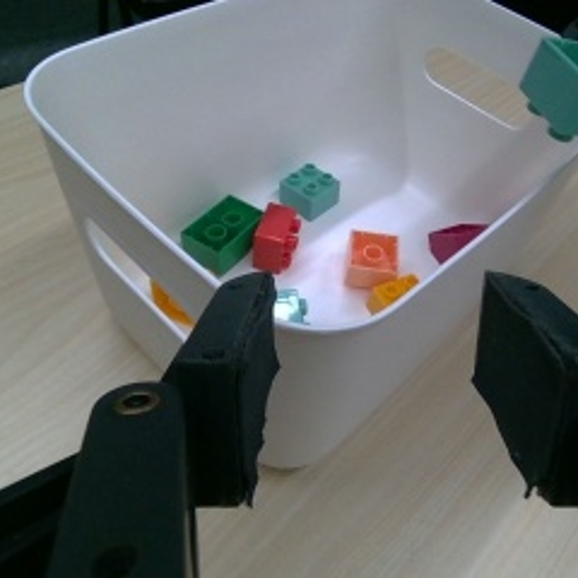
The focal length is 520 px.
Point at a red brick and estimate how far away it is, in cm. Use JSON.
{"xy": [275, 237], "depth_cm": 32.0}
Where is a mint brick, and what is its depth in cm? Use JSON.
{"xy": [309, 189], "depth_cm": 36.7}
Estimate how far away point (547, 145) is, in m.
0.326
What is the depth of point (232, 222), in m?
0.345
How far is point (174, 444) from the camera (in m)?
0.063
